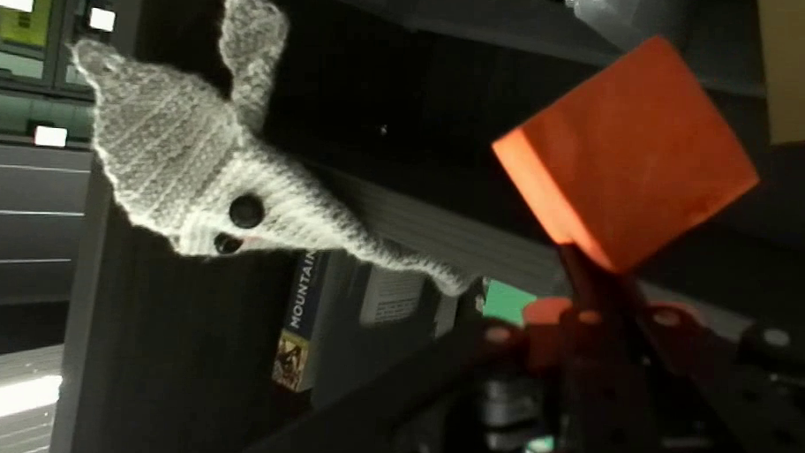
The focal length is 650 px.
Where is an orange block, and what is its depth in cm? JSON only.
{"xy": [625, 162], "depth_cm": 15.0}
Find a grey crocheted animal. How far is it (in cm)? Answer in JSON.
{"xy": [209, 188], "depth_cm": 33.0}
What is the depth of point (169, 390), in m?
0.537
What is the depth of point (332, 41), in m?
0.586
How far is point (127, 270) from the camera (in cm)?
46.9
